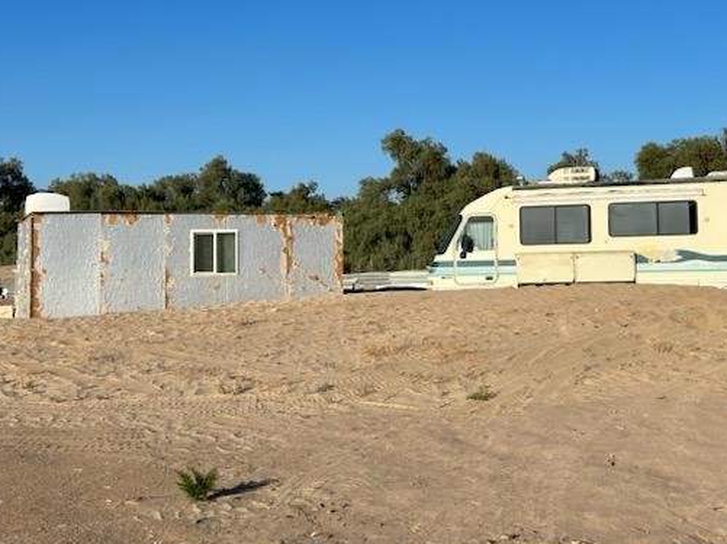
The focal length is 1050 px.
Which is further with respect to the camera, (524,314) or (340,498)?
(524,314)

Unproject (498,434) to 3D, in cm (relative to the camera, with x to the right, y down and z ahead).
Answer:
(123, 148, 962)

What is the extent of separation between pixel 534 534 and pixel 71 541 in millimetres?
2646

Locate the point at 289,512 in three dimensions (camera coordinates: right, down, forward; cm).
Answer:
(-45, 153, 698)

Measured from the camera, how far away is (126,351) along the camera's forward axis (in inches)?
618

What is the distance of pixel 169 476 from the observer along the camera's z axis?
8.20 m

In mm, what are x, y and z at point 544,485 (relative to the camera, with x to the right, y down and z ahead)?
(1295, 1520, 7512)

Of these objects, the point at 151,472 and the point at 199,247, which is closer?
the point at 151,472

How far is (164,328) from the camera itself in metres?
17.8

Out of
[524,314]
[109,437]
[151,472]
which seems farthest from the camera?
[524,314]

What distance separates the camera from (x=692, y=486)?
7.22 metres

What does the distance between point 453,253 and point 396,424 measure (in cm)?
1168

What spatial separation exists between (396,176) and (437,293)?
31.9 m

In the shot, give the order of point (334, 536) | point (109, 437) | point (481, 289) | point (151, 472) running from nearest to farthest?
1. point (334, 536)
2. point (151, 472)
3. point (109, 437)
4. point (481, 289)

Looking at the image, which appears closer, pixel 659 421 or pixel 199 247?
pixel 659 421

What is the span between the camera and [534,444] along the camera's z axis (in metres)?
9.03

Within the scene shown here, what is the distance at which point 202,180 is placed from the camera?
56956 mm

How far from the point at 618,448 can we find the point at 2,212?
46.8 m

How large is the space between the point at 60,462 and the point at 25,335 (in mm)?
9145

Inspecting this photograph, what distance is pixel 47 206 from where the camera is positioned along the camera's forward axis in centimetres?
2586

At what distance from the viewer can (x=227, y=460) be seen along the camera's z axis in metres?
8.88

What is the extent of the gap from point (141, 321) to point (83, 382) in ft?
17.2

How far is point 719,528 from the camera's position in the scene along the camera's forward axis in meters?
6.24
